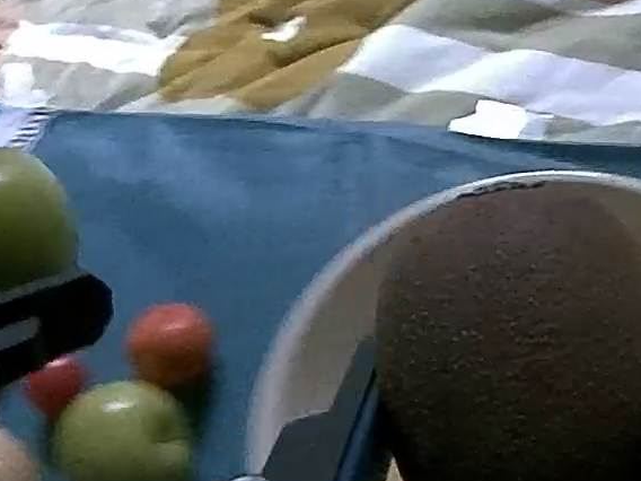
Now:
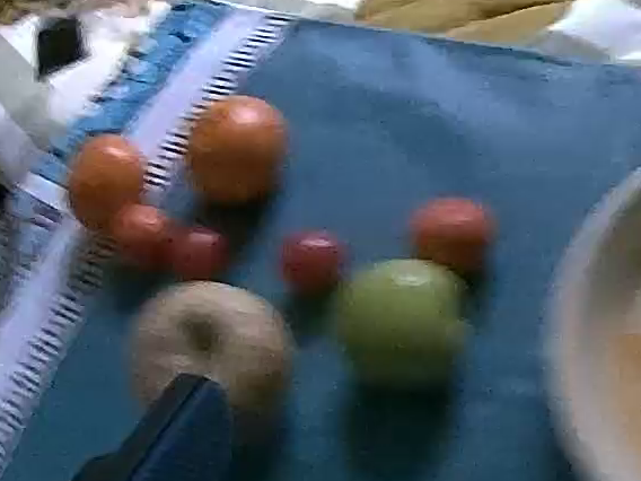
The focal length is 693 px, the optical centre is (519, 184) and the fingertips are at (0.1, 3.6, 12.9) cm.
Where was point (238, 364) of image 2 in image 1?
out of view
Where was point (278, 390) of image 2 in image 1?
out of view
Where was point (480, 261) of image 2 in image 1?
[203, 370]
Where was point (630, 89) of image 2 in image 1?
[360, 148]
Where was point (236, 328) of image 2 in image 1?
out of view
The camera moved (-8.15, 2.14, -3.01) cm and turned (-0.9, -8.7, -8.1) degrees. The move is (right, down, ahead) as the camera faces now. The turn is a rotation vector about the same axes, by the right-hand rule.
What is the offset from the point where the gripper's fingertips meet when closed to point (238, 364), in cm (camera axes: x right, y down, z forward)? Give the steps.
In image 1: out of view, so can't triangulate
Depth by eye ≈ 24.4 cm
Right of the camera ≈ -10.8 cm
Down from the camera ≈ 6.9 cm
From the fingertips = (right, down, depth) − fingertips = (-10.8, 6.9, 24.4) − (0.1, 3.6, 12.9) = (-10.9, 3.3, 11.5) cm
If I closed now, would that point be between the fingertips? no
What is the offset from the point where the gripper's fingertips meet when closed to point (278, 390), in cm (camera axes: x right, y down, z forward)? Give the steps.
In image 1: out of view, so can't triangulate
Depth by eye ≈ 25.9 cm
Right of the camera ≈ -9.8 cm
Down from the camera ≈ 8.3 cm
From the fingertips = (right, down, depth) − fingertips = (-9.8, 8.3, 25.9) − (0.1, 3.6, 12.9) = (-9.9, 4.7, 13.0) cm
If I closed now, would that point be between the fingertips? no
